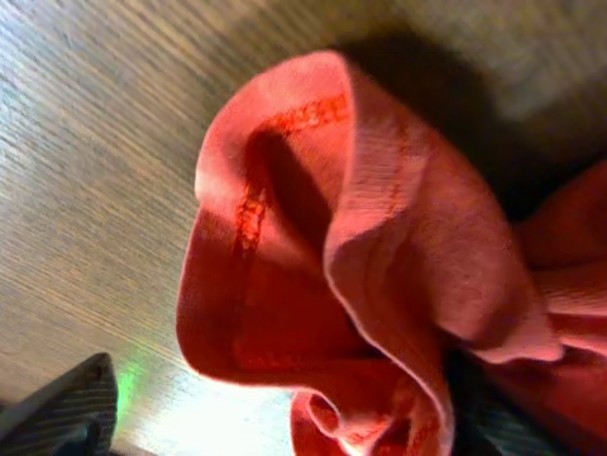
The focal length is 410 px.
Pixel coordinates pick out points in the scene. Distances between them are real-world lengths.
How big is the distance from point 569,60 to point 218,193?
6.2 centimetres

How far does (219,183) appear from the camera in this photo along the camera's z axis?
7.8 centimetres

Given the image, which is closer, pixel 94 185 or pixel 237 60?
pixel 237 60

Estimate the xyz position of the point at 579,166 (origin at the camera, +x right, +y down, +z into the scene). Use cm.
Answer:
(4.9, -1.1, 7.6)

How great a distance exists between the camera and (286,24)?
0.065m

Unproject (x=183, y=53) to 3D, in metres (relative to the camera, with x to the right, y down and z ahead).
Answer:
(-0.021, -0.030, 0.070)

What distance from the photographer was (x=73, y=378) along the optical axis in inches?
3.01

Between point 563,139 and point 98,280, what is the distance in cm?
11.9

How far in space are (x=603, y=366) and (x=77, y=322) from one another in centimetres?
14.7

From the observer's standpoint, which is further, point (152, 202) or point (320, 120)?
point (152, 202)

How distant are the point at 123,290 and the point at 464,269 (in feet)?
0.311

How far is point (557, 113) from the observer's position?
7.0 cm

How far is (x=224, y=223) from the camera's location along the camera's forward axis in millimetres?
82

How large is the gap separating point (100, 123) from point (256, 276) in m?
0.045

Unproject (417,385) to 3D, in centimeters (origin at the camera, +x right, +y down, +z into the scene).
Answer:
(2.4, 3.3, 8.7)

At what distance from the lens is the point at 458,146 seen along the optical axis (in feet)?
0.248

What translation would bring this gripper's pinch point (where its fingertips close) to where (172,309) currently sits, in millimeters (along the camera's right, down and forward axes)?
(-34, -9, 28)

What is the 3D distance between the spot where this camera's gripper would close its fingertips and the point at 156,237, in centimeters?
4.5

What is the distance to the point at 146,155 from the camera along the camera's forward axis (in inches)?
3.35

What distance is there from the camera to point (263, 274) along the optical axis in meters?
0.087

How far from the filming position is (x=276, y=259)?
0.086 m

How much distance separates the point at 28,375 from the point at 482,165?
0.194 metres

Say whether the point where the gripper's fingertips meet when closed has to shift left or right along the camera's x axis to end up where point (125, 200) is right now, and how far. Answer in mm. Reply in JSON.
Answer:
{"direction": "left", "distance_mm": 36}

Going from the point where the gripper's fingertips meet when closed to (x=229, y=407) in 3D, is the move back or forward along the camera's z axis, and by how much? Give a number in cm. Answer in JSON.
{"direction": "forward", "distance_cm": 7.0}
